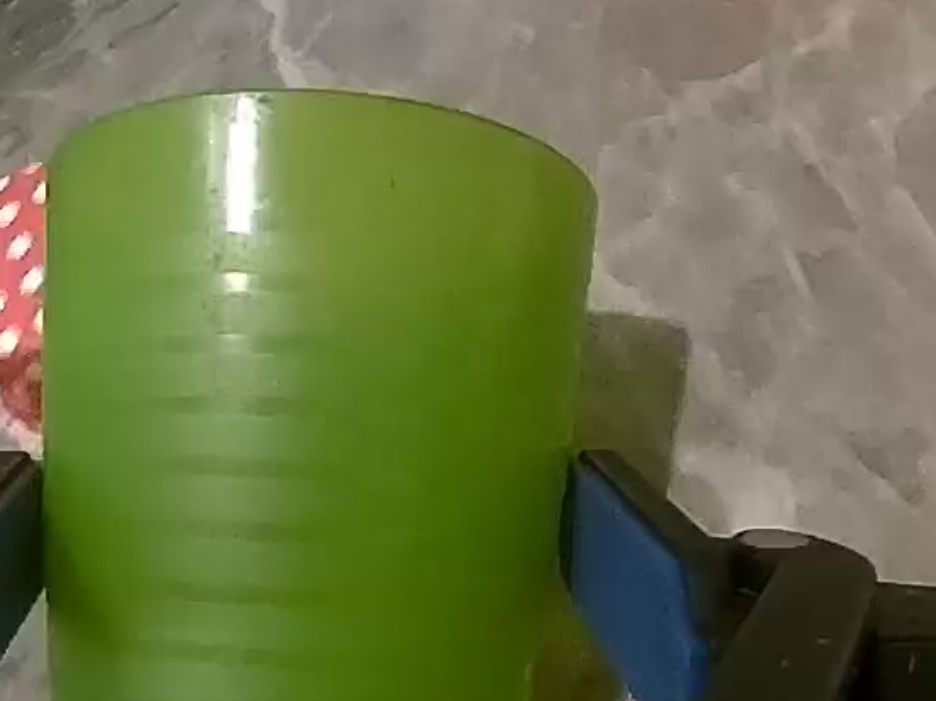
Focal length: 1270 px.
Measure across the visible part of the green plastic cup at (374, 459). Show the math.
Real size: about 6.1 cm
Edge pixels: (43, 457), (574, 461)
Apparent size = sqrt((574 - 43)^2 + (461 - 457)^2) = 531 px
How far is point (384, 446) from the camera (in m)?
0.126
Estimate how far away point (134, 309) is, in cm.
13.3
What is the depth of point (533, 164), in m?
0.138
